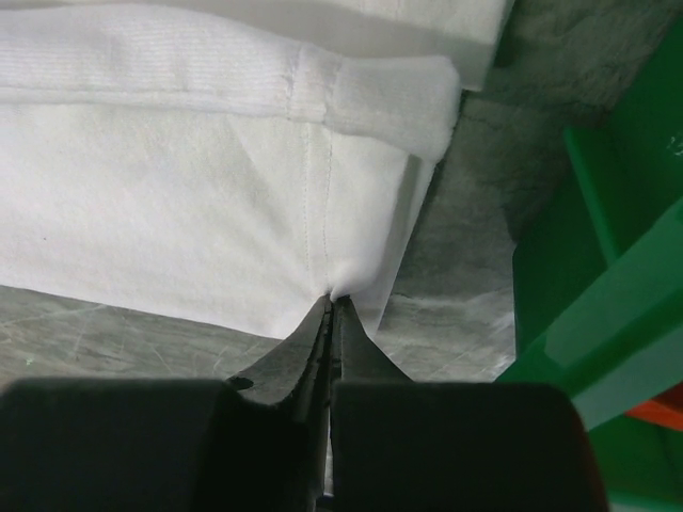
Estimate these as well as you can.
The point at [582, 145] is 1.9 centimetres above the floor.
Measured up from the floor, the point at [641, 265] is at 5.4 centimetres.
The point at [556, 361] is 5.7 centimetres above the floor.
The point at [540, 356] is 5.5 centimetres above the floor.
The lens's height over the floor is 9.2 centimetres.
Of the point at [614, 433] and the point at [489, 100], the point at [614, 433] is higher.
